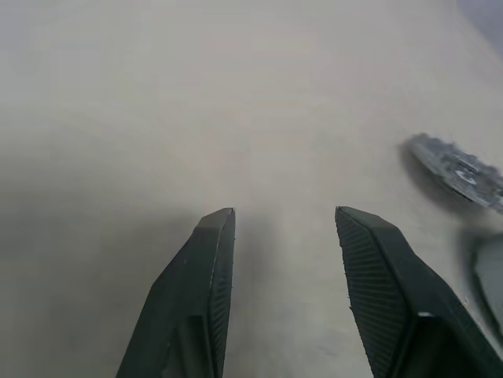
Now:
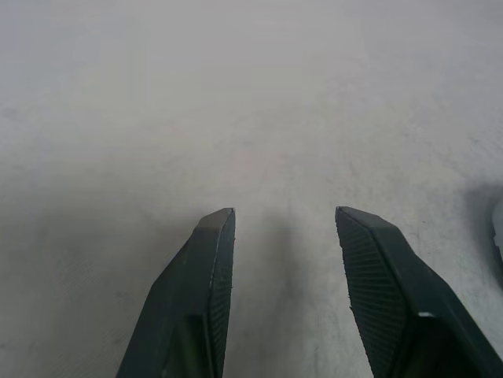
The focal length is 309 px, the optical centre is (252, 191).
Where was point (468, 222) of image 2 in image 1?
hidden
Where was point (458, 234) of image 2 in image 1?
hidden
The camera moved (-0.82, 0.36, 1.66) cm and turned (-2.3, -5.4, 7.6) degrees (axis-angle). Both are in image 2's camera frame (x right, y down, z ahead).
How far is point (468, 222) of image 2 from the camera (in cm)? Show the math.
Match in image 1: hidden, so can't triangulate
Estimated depth ≈ 13.3 cm
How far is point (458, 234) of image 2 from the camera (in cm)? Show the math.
Match in image 1: hidden, so can't triangulate
Estimated depth ≈ 12.8 cm
